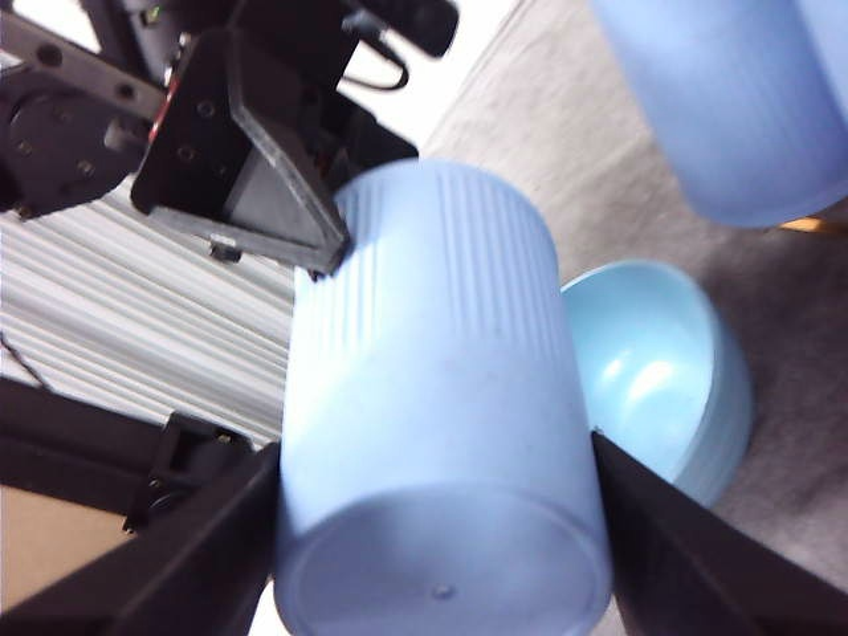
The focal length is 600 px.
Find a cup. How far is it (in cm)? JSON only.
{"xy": [424, 398], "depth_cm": 9.1}
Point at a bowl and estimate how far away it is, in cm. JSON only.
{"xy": [649, 371], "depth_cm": 26.8}
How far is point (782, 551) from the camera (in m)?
0.205
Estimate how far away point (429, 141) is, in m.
0.773
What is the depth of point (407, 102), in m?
0.775
